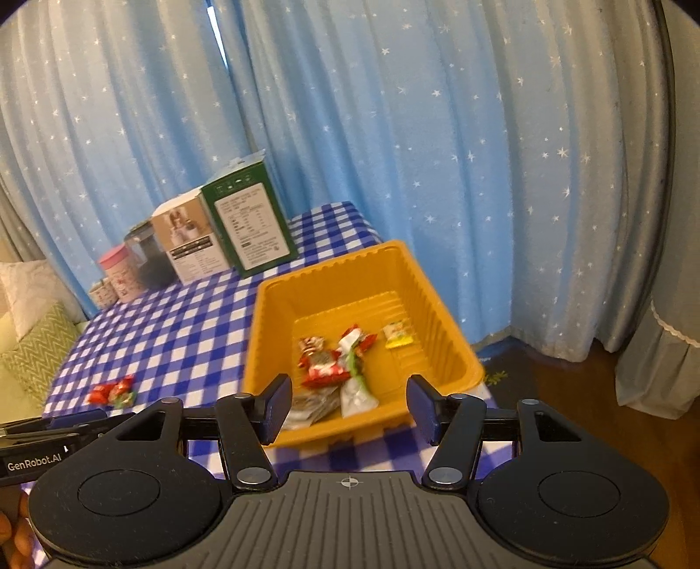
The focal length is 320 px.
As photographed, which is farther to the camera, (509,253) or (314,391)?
(509,253)

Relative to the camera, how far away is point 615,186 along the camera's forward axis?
643mm

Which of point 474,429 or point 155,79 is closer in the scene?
point 474,429

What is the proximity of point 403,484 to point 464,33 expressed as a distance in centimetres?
91.3

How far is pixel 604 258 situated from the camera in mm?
769

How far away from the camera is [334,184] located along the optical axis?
856 millimetres

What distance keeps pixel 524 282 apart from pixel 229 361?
0.955 m

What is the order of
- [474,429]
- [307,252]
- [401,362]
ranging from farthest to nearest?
[307,252] > [401,362] > [474,429]

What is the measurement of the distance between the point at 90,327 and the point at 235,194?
1.918 ft

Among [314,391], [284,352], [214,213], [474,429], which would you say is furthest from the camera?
[214,213]

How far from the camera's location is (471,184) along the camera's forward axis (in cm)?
82.7

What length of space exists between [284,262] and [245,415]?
1.841 feet

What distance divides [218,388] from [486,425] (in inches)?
15.40

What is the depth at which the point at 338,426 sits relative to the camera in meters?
0.244

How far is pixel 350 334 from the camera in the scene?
380 mm

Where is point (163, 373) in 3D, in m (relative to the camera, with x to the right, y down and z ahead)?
(-0.293, 0.112, 0.458)

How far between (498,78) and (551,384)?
1026 millimetres

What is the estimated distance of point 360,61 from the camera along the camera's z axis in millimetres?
636

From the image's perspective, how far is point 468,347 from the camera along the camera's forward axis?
266 millimetres

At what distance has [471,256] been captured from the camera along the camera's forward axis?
0.954 meters

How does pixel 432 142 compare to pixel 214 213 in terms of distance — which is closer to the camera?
pixel 214 213

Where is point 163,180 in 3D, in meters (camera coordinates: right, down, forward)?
(-0.566, -0.377, 0.848)

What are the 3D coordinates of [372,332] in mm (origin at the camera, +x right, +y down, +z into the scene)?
(32, 38, 412)
